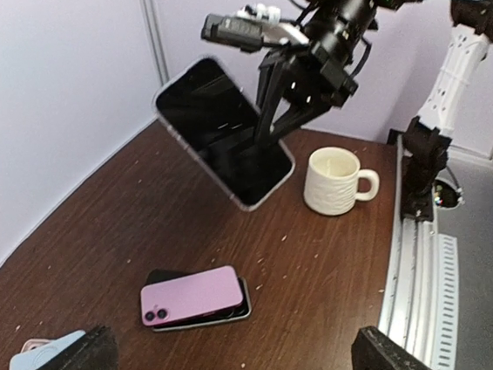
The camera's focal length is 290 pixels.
The camera depth at the pink phone is 40 cm.
The arm's lateral step to align the jaws with the pink phone is 4 cm left.
